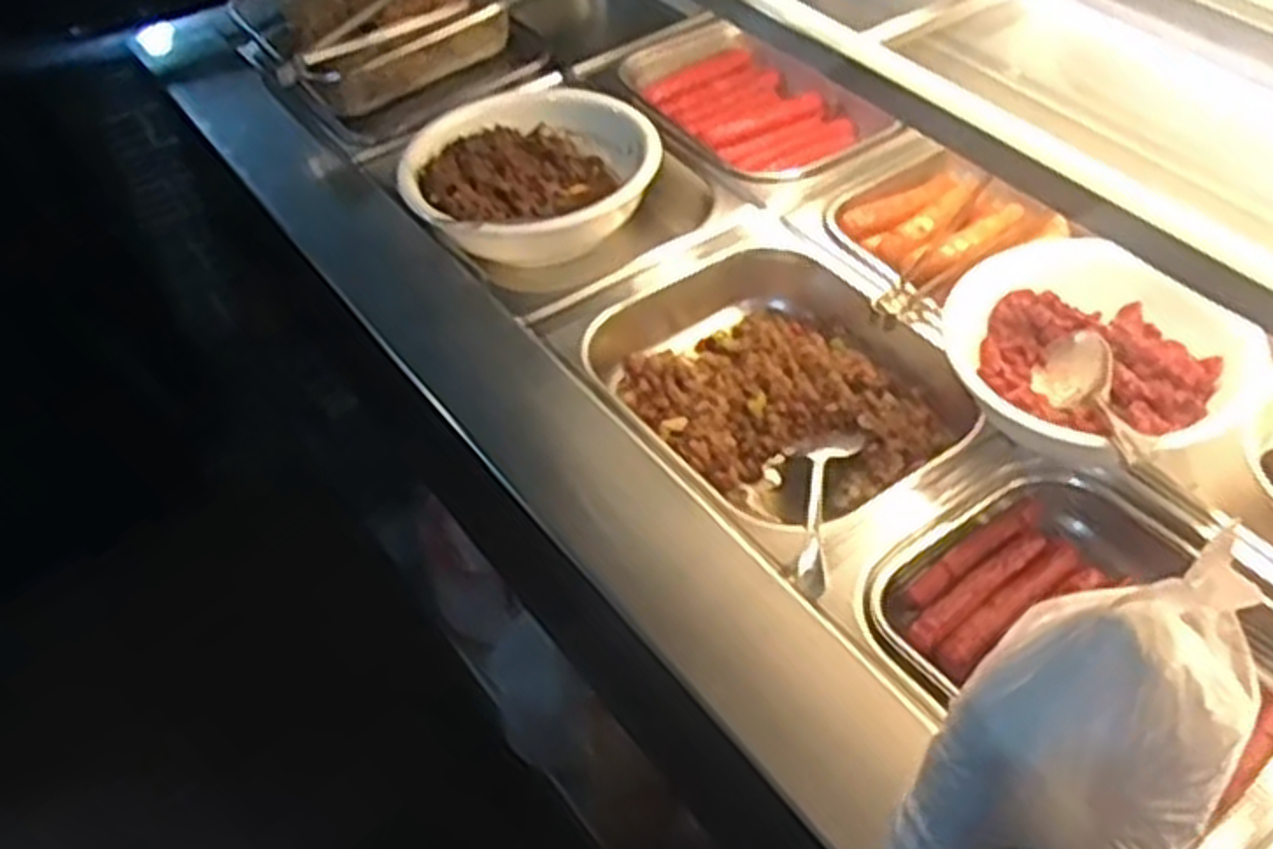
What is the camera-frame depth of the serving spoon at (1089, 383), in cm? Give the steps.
Edge pixels: (1075, 331), (1126, 467)
Real size across the view ≈ 10.0 cm
Apparent size = √((1126 − 1075)² + (467 − 331)²) = 145 px
Focal length ≈ 1160 px
Distance from the camera = focal length × real size ÷ apparent size = 1160 × 10.0 ÷ 145 = 80.0 cm
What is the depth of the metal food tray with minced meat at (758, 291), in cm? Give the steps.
Edge pixels: (579, 341), (984, 420)
Real size across the view ≈ 34.9 cm
Apparent size = √((984 − 579)² + (420 − 341)²) = 413 px
Distance from the camera = focal length × real size ÷ apparent size = 1160 × 34.9 ÷ 413 = 98.0 cm
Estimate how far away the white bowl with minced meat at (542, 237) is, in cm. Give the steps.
Edge pixels: (395, 170), (659, 170)
Real size across the view ≈ 26.3 cm
Apparent size = 659 − 395 = 264 px
Distance from the camera = focal length × real size ÷ apparent size = 1160 × 26.3 ÷ 264 = 115.6 cm
